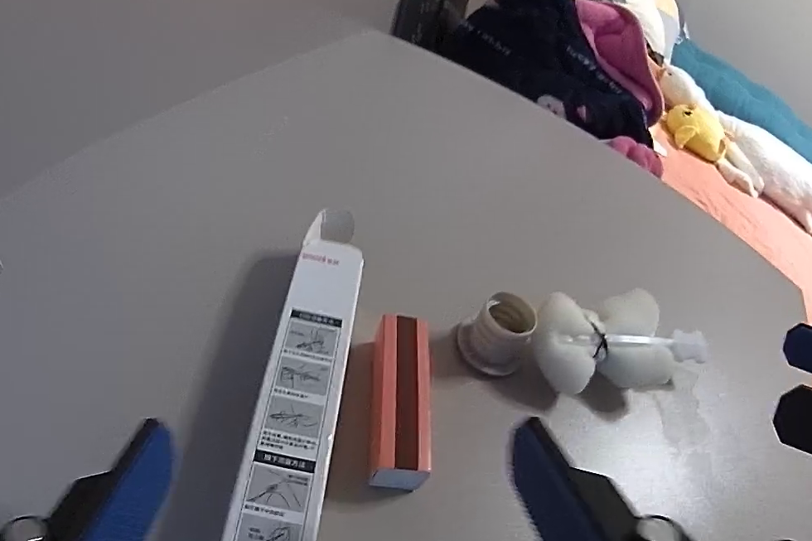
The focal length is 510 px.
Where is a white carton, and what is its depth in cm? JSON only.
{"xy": [289, 421], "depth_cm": 15.7}
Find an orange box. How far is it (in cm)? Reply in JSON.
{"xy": [403, 400], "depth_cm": 17.8}
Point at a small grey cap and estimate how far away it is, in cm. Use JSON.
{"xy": [496, 331], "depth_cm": 20.2}
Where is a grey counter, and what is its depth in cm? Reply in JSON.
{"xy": [12, 309], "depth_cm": 19.0}
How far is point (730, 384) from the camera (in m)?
0.24
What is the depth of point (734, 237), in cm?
35.6
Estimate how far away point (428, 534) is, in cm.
16.6
